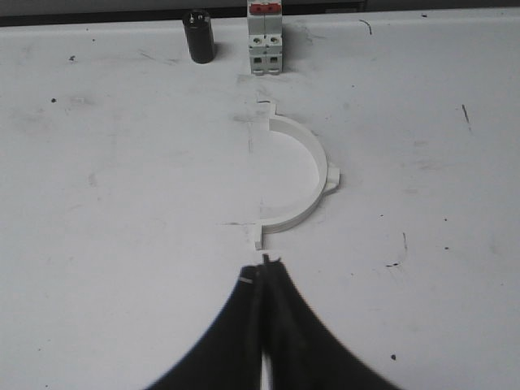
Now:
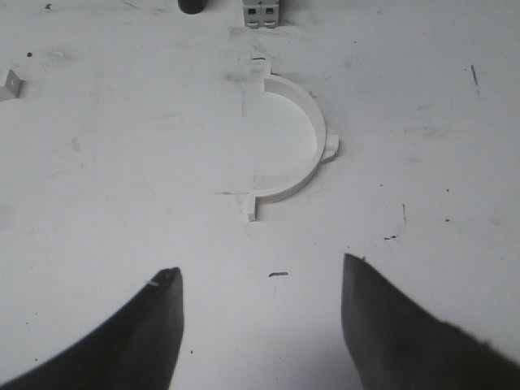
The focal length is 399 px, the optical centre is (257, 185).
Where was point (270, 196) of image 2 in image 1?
[276, 225]
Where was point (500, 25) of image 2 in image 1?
[487, 69]
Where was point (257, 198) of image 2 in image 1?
[263, 227]
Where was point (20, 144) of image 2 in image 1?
[41, 180]
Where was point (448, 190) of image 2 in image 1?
[446, 220]
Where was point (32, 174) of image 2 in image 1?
[51, 207]
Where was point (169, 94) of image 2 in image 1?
[181, 134]
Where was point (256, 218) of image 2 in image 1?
[262, 247]
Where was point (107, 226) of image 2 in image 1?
[120, 255]
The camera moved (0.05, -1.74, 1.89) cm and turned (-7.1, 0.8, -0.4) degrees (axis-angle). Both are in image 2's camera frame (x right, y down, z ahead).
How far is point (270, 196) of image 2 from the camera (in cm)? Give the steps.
Same point in image 1: (276, 225)
Lens distortion: small
Corrected for the turn = (276, 225) rotated by (7.1, -0.8, 0.4) degrees = (270, 176)
Shift in y = 176 - 196 = -20 px
Pixels from centre = 176 - 185 = -9 px
Depth = (focal length × move down - pixels from centre × move ahead) / shift = (399 × (-1.74) - (-9) × 1.89) / (-20) = (-694.26 - (-17.01)) / (-20) = -677.25 / (-20) = 33.9 cm
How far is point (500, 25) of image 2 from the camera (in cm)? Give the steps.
Same point in image 1: (487, 69)
Lens distortion: small
Corrected for the turn = (487, 69) rotated by (7.1, -0.8, 0.4) degrees = (491, 16)
Shift in x = 491 - 500 = -9 px, too small to triangulate
Depth by eye ≈ 41.4 cm
